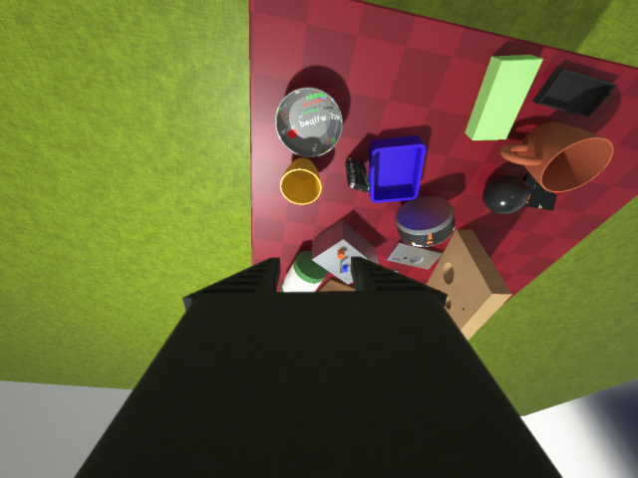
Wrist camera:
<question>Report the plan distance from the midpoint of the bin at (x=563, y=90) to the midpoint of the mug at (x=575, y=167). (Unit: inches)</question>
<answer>2.5</answer>
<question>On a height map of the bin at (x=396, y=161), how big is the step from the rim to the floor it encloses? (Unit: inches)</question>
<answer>0.9</answer>
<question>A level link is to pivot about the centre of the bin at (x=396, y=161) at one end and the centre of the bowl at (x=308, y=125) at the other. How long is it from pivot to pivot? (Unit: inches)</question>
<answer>5.6</answer>
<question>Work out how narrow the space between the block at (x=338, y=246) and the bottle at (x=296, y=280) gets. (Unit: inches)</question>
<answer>0.4</answer>
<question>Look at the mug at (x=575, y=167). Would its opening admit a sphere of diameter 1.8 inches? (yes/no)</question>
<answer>Yes</answer>
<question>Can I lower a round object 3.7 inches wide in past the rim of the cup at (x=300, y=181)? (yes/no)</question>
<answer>No</answer>
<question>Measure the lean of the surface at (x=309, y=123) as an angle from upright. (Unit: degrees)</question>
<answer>90</answer>
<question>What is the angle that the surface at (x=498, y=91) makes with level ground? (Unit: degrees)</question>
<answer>0</answer>
